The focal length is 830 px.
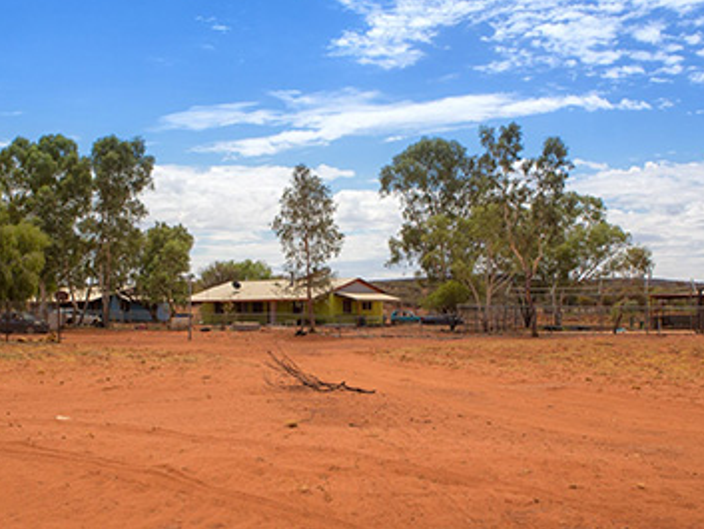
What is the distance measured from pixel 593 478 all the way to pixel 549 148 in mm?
40178

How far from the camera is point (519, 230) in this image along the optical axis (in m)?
49.0

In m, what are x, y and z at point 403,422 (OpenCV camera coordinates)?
(0.78, 2.39, 12.66)

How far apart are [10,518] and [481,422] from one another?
24.6ft

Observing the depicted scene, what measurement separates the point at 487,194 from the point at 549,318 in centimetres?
1765

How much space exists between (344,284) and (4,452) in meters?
56.3

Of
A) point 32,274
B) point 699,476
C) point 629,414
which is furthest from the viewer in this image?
point 32,274

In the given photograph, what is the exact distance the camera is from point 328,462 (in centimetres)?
956

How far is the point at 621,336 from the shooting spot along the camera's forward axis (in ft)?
136

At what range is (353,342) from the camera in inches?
1691

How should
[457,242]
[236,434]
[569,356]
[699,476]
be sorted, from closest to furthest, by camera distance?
[699,476] < [236,434] < [569,356] < [457,242]

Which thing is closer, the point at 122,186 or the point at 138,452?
the point at 138,452

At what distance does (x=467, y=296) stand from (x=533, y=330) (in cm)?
2090

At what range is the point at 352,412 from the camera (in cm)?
1356

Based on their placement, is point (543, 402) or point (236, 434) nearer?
point (236, 434)

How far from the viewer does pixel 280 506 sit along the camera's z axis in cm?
783

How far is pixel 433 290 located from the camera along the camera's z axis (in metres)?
70.1

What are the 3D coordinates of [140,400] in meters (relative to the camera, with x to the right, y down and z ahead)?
(-3.93, 2.52, 15.17)

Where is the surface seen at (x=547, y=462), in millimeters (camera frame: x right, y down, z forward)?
(2260, 2291, 9791)

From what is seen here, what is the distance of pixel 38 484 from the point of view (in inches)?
332

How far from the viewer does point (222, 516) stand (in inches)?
296

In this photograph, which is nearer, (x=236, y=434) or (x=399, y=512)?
(x=399, y=512)

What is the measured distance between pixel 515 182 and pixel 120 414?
38298 mm
